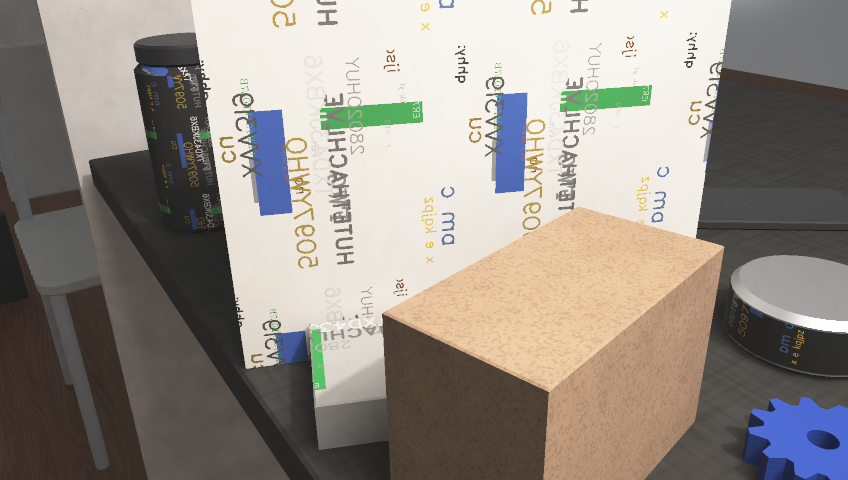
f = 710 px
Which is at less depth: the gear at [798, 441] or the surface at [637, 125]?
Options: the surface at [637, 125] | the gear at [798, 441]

the gear at [798, 441]

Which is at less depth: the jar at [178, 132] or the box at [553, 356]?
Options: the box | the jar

the box

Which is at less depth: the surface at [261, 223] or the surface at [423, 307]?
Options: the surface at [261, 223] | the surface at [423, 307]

the surface at [423, 307]

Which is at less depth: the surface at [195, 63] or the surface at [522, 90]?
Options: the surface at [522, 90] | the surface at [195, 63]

the surface at [522, 90]

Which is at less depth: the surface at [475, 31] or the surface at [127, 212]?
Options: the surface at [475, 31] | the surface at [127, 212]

the surface at [475, 31]

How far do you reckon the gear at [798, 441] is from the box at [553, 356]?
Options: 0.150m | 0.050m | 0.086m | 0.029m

0.150m

